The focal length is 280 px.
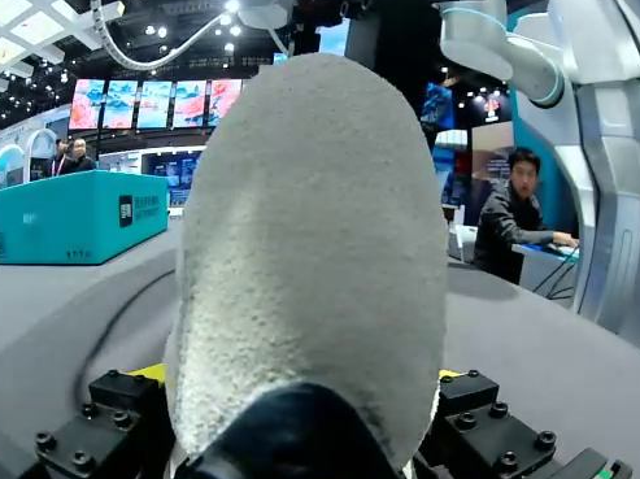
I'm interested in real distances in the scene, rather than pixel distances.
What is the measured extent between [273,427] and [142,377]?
5.3 centimetres

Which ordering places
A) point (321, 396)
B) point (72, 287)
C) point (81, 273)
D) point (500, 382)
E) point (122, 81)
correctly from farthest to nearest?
point (122, 81) → point (81, 273) → point (72, 287) → point (500, 382) → point (321, 396)

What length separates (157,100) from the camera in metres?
4.199

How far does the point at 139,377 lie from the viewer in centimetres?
6.2

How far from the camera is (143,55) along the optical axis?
3563 millimetres

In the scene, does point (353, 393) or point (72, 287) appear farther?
point (72, 287)

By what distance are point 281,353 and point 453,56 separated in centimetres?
53.2

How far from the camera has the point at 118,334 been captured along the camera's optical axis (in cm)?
15.4

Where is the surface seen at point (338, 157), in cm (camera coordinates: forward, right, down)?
(5.0, 0.3, -1.5)

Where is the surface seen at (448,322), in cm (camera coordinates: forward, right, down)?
(21.7, 11.5, 7.1)

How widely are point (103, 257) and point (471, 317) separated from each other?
47.9 centimetres

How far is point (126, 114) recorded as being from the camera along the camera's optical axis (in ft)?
13.312

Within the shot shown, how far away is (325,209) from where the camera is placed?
0.048 meters

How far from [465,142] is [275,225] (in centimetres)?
498.3

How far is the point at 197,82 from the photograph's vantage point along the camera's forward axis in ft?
14.214

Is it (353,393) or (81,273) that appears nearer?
(353,393)

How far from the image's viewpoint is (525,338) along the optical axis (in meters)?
0.180

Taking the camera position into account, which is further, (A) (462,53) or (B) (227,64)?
(B) (227,64)

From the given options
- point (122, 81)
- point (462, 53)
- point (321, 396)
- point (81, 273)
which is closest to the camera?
point (321, 396)

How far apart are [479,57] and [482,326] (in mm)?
441

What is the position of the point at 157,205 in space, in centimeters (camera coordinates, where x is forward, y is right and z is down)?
(56.5, -37.9, -8.7)

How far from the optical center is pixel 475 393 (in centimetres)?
6.1

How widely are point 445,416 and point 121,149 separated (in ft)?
19.720
